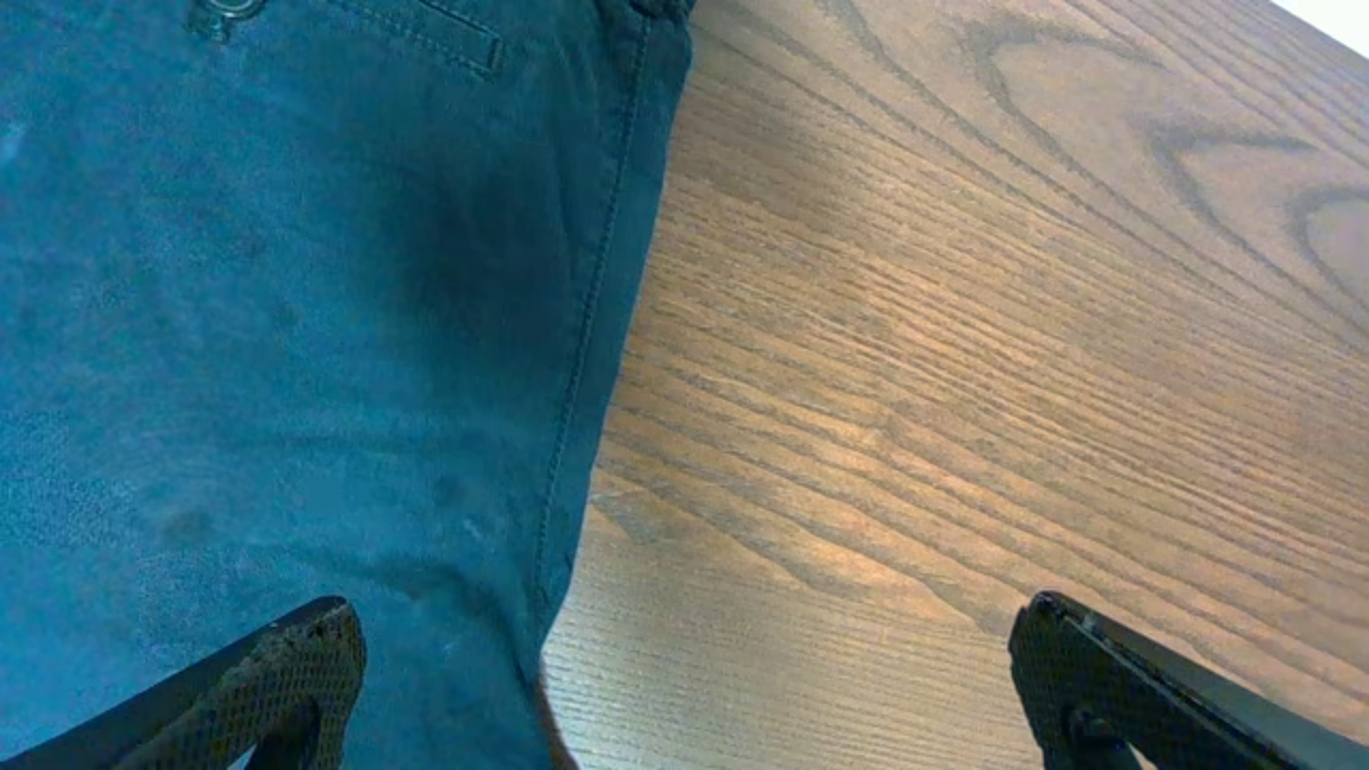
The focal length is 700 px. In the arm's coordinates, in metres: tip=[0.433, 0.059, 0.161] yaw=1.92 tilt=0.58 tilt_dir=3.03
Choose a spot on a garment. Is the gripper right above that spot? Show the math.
Garment: pixel (279, 321)
Where the gripper would land: (563, 505)
Error right in the image ≈ -0.081 m
Error up in the image ≈ 0.055 m
Image right, in the arm's axes = (cos(yaw), sin(yaw)) = (cos(1.92), sin(1.92)) = (-0.342, 0.940)
Image up, in the arm's axes = (-sin(yaw), cos(yaw)) = (-0.940, -0.342)
Move = error right × image right + error up × image up = -0.081 × (-0.342, 0.940) + 0.055 × (-0.940, -0.342) = (-0.024, -0.095) m
New position = tip + move = (0.433, 0.059) + (-0.024, -0.095) = (0.409, -0.036) m
Distance to move = √((-0.024)² + (-0.095)²) = 0.098 m
Lined up (within 0.02 m)? 0.098 ≥ 0.02, so no
